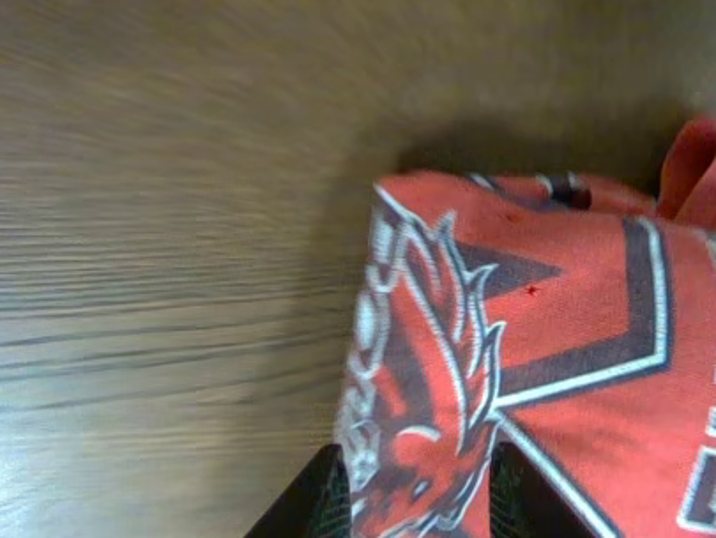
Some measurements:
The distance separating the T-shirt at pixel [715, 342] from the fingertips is 0.089m.
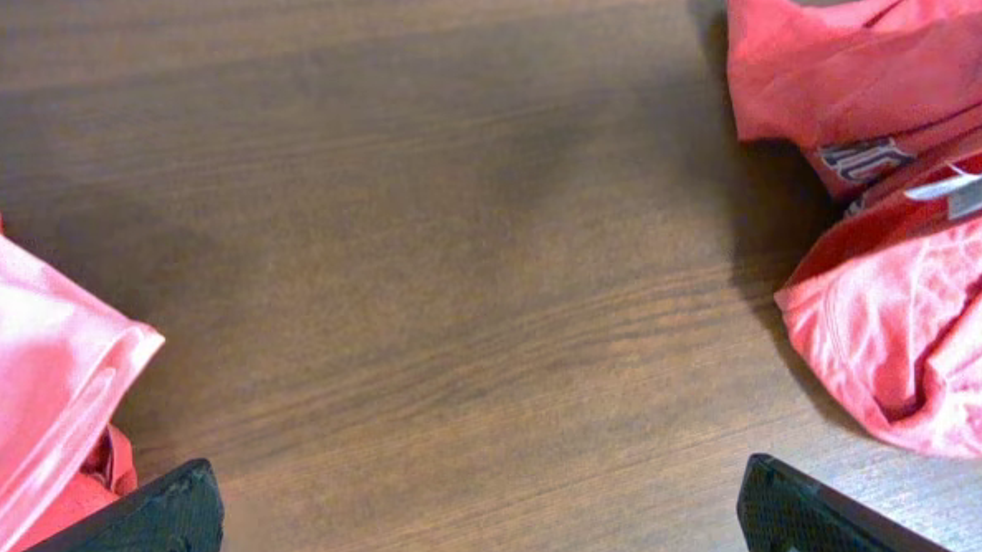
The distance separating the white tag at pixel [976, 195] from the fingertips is 0.328m.
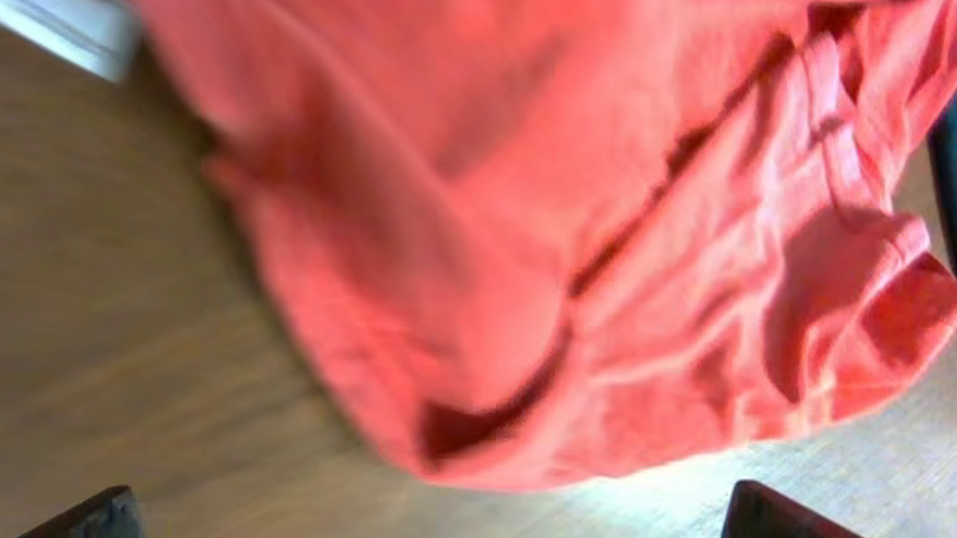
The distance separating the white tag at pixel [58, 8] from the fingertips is 0.155m.
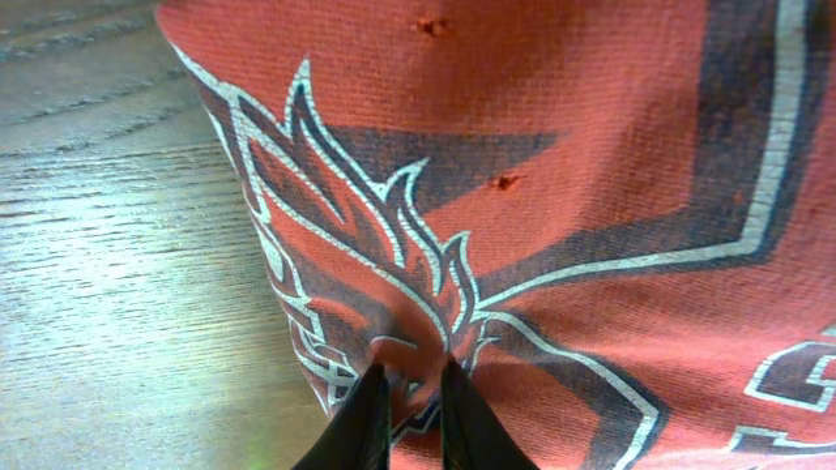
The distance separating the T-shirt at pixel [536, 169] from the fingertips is 0.054m.
